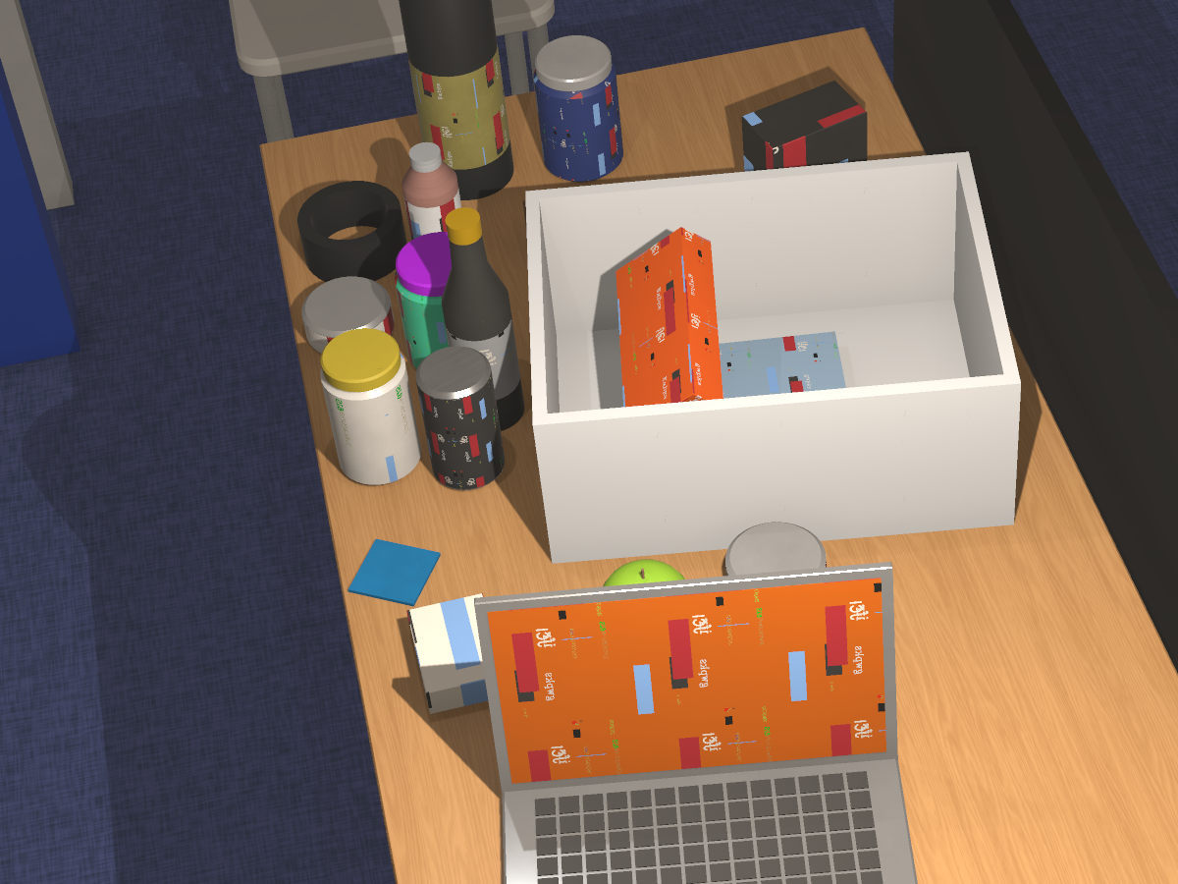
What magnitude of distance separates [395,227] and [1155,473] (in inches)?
30.74

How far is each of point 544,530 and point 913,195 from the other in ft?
1.488

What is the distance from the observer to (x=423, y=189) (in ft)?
8.037

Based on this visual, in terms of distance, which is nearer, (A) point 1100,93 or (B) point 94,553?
(B) point 94,553

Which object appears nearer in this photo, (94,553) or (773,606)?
(773,606)

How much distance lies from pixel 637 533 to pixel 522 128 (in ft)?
2.019

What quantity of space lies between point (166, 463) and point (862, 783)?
1.783m

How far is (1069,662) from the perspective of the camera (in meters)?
2.093

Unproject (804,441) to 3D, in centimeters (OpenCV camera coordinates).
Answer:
(17.9, 0.0, 212.1)

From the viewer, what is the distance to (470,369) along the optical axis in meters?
2.219

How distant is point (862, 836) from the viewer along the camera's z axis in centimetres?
197.4

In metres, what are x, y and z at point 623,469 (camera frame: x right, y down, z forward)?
(0.029, 0.023, 2.137)

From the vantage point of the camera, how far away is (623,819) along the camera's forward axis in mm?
2004

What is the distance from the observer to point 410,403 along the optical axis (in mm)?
2267

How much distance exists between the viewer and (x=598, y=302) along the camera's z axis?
239.0 cm

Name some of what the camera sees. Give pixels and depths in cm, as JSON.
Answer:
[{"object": "can", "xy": [346, 309], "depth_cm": 241.8}, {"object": "tile", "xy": [395, 572], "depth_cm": 222.0}]

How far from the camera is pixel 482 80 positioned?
2477mm
